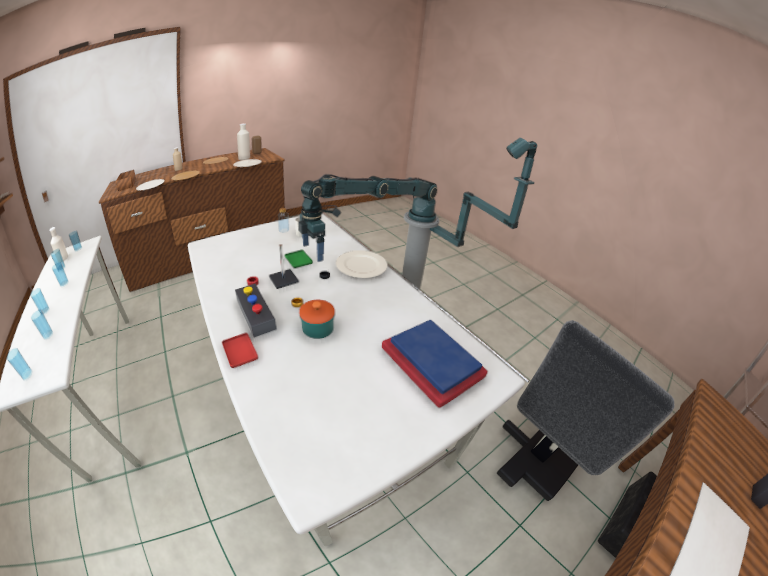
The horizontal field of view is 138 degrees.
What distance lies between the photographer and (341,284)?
134.3cm

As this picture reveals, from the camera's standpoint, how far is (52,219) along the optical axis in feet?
5.885

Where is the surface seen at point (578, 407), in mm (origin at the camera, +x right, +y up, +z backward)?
(636, -391, -859)

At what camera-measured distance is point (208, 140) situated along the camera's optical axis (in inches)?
100.71

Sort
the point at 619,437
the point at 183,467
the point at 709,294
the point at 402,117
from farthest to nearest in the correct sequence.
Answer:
the point at 402,117
the point at 709,294
the point at 183,467
the point at 619,437

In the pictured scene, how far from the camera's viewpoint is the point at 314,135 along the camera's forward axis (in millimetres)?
3210

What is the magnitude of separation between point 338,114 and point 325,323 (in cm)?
303.2

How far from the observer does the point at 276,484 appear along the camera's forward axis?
648 millimetres

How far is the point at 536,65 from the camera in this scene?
7.358 feet

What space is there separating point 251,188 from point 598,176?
298.6 cm

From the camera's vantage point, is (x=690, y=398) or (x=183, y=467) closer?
(x=690, y=398)

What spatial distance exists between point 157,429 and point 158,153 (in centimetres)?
238.2

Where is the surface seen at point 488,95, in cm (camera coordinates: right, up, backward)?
(109.5, 201.8, -280.5)

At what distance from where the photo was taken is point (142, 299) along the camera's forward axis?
2.149m

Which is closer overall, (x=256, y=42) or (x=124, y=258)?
(x=124, y=258)

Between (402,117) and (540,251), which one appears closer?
(540,251)

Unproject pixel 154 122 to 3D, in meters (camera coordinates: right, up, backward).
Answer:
(-2.065, 1.489, -2.079)

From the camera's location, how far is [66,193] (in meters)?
1.802

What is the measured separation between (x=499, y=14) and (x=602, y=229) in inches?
94.18

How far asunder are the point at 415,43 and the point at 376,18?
0.651 metres

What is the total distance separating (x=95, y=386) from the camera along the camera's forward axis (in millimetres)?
1414

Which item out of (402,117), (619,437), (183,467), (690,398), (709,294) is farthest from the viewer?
(402,117)

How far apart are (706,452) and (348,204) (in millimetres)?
4104
